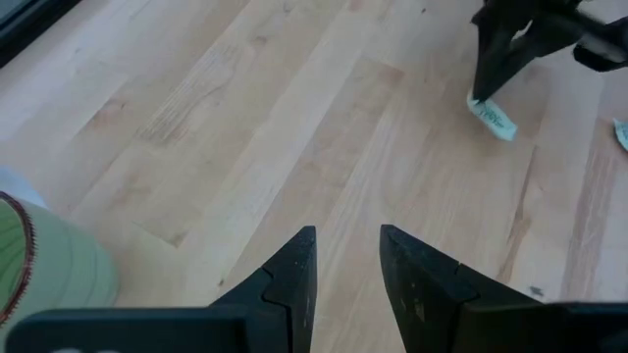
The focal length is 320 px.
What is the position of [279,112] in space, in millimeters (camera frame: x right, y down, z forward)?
(-35, -63, 298)

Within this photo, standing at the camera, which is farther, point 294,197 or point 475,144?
point 475,144

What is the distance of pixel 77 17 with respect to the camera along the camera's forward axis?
1.093 feet

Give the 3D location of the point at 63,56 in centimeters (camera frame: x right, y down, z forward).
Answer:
(-25.2, -12.3, 31.3)

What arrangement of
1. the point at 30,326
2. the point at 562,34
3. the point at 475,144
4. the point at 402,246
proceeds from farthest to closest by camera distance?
the point at 475,144, the point at 562,34, the point at 402,246, the point at 30,326

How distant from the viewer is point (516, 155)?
289 millimetres

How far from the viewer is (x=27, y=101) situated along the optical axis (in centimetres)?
29.2

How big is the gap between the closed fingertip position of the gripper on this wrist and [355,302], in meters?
0.148

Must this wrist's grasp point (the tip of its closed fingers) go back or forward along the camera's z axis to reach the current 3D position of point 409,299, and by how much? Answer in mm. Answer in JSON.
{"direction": "back", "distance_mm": 29}

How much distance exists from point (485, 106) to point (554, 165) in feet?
0.268

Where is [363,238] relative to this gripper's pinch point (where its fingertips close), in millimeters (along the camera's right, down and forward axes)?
(28, 28, 146)

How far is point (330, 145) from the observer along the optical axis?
11.25 inches

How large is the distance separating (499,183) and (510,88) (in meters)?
0.109

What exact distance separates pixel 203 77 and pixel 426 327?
30.4 centimetres

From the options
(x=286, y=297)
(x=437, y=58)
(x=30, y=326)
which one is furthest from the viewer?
(x=437, y=58)

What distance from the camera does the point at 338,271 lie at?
0.803 feet

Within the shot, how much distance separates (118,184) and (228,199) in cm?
9.4

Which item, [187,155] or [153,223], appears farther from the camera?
[187,155]

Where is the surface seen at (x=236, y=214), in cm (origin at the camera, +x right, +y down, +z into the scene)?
(-6.5, 2.8, 25.9)

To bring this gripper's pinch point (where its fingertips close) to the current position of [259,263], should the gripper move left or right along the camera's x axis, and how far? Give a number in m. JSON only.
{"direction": "left", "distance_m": 0.054}

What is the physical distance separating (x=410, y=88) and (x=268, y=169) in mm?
161

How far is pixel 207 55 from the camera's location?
1.050 ft

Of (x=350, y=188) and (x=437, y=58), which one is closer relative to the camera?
(x=350, y=188)

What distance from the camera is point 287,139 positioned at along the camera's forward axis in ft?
0.941

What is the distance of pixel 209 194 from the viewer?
10.43 inches

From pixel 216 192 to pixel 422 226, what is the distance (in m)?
0.173

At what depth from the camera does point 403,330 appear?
0.280ft
